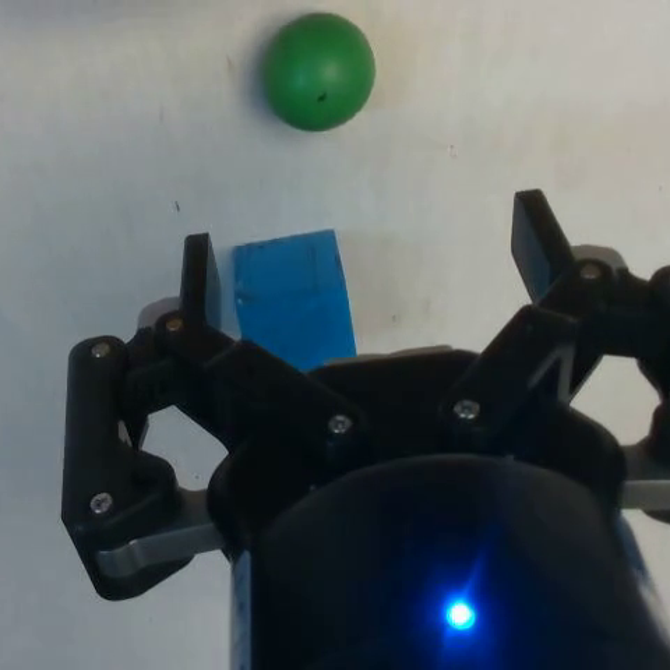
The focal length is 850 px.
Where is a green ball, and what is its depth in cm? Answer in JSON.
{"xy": [320, 59], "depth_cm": 31.0}
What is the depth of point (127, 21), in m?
0.339
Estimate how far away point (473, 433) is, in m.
0.130
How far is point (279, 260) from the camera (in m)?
0.384
